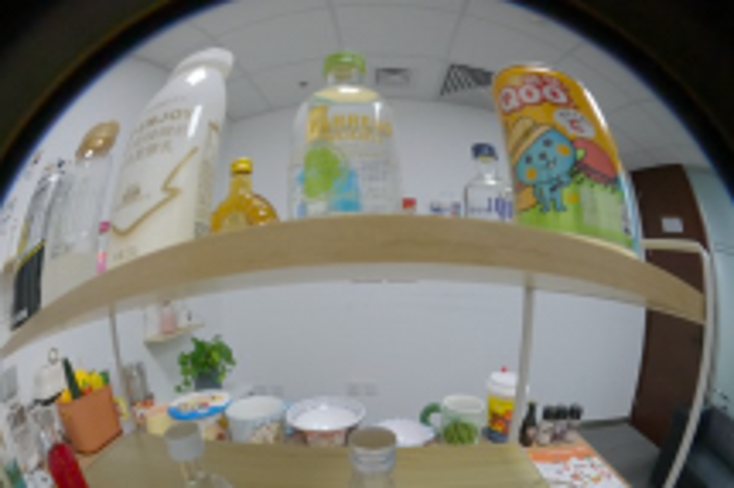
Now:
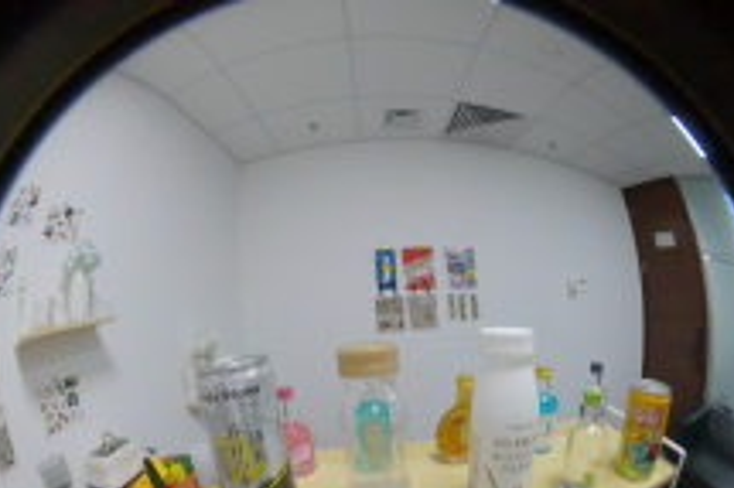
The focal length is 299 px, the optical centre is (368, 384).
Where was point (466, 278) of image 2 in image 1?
hidden
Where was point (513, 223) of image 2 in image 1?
[507, 183]
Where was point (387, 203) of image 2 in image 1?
hidden
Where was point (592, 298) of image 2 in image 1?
hidden
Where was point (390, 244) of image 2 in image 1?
hidden
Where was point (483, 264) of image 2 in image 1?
hidden
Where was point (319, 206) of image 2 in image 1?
hidden
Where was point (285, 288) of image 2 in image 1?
hidden
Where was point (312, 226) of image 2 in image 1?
hidden
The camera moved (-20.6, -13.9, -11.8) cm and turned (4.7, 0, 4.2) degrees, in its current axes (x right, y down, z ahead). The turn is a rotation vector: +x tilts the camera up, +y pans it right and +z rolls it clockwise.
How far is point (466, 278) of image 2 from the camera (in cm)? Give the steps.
In image 1: hidden, so can't triangulate
Depth by eye ≈ 188.2 cm
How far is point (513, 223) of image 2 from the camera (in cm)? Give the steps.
In image 1: (507, 183)
Lens distortion: too large to triangulate
Depth by eye ≈ 176.8 cm
